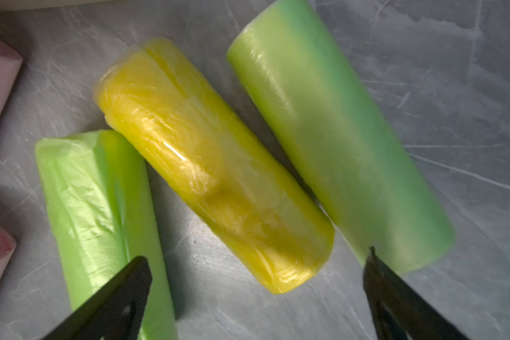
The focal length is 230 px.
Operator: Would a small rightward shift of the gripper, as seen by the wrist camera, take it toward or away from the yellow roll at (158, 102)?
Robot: Away from
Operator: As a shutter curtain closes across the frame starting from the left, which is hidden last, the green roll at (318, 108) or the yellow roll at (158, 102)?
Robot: The green roll
